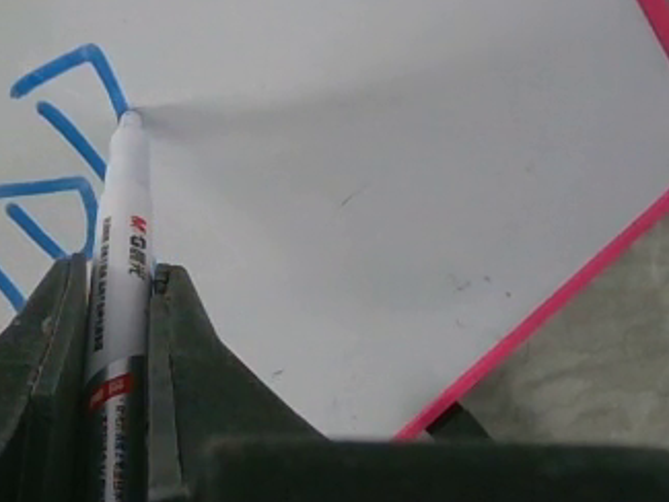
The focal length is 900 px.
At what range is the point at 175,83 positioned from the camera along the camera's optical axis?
0.180 meters

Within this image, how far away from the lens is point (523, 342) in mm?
304

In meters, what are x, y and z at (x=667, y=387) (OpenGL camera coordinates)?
(0.099, -0.041, -0.302)

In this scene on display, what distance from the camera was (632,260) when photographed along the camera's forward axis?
0.302 meters

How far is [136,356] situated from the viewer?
0.098 m

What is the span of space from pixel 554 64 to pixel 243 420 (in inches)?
6.58

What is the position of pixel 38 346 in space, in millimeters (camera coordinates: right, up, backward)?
(-33, -11, -97)

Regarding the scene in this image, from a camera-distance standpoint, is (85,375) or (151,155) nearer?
(85,375)

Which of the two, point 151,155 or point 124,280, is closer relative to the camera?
point 124,280

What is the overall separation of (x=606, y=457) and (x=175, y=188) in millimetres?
165

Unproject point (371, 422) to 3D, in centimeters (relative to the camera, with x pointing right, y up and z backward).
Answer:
(0.9, -5.0, -27.5)

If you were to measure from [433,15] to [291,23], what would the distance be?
0.034 meters

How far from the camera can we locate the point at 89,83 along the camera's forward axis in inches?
6.73

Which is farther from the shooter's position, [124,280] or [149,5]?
[149,5]

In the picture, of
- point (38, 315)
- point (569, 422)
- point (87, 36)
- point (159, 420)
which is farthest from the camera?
point (569, 422)

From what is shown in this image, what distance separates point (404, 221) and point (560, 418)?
106 mm

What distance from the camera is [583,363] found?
30.3cm

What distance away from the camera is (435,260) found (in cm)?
24.7

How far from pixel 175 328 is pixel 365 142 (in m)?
0.115

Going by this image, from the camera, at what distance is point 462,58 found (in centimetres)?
21.1

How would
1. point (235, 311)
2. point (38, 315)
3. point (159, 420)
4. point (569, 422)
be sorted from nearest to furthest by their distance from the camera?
1. point (159, 420)
2. point (38, 315)
3. point (235, 311)
4. point (569, 422)

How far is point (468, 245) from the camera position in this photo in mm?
250

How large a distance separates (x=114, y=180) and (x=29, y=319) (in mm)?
53
